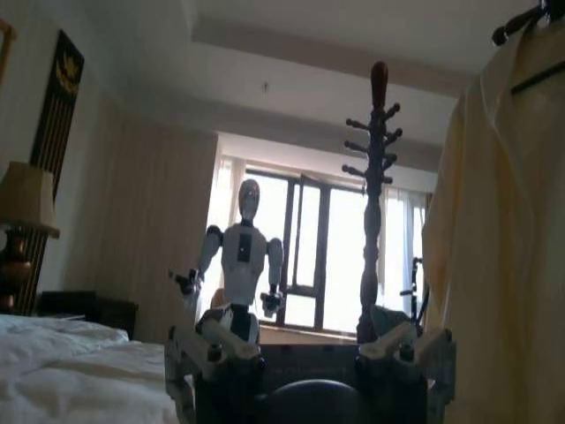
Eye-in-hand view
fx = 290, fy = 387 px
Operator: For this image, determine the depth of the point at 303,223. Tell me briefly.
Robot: 4.73 m.
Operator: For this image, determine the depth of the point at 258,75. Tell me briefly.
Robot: 2.97 m.
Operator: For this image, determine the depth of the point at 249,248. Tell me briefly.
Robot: 1.82 m.
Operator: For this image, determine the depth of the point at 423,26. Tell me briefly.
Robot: 2.38 m.
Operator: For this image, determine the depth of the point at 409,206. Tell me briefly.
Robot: 4.78 m.
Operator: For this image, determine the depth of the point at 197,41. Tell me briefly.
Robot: 2.63 m.
